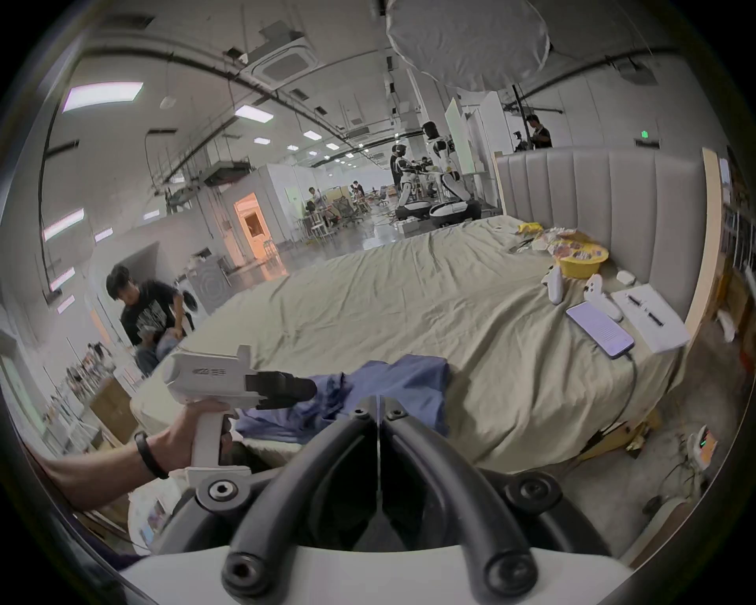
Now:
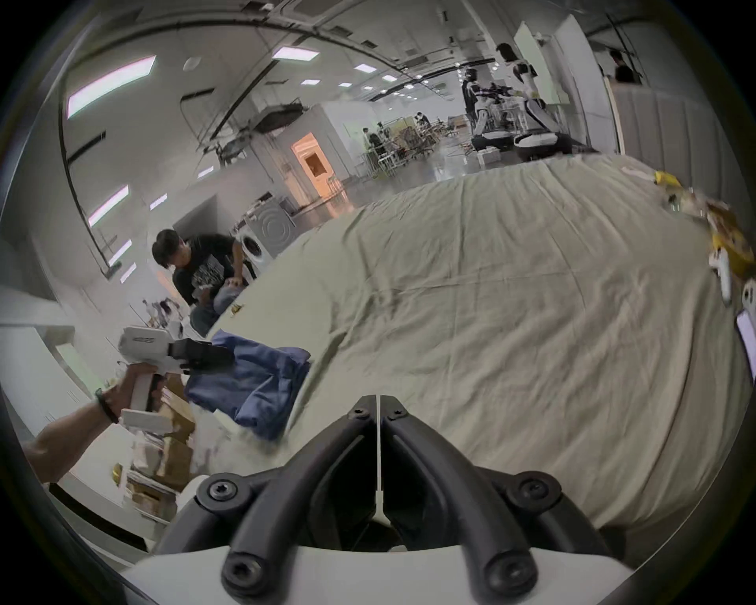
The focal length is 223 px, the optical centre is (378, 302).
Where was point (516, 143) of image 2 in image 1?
[431, 213]
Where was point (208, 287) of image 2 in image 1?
[152, 330]
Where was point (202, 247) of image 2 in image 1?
[148, 291]
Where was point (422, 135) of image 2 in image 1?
[354, 204]
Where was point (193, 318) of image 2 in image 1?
[138, 358]
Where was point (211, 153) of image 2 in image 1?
[160, 197]
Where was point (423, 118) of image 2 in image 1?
[358, 187]
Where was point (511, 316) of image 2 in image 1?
[358, 338]
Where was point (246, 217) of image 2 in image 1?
[187, 271]
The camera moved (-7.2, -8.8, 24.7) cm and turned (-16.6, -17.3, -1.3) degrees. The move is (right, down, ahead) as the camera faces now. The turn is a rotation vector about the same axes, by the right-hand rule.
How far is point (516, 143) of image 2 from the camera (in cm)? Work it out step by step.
In image 1: (431, 213)
Lens distortion: too large to triangulate
Estimated depth: about 190.1 cm
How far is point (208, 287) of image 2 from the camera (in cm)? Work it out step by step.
In image 1: (152, 330)
Lens distortion: too large to triangulate
Estimated depth: about 118.8 cm
